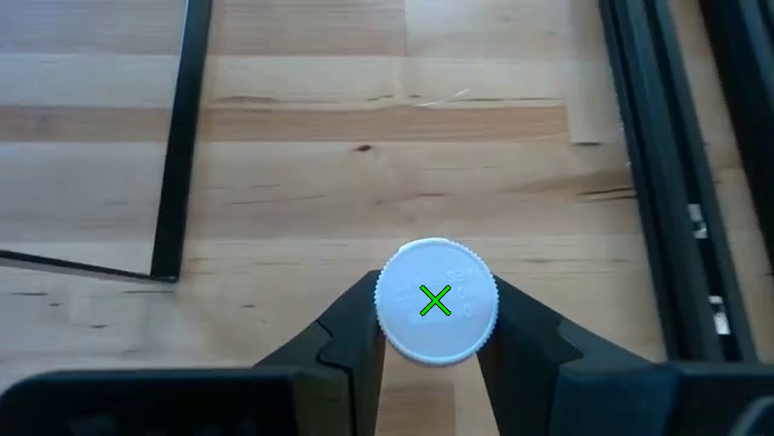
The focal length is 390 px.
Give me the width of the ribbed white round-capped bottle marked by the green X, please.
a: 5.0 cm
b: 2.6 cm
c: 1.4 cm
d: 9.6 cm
b

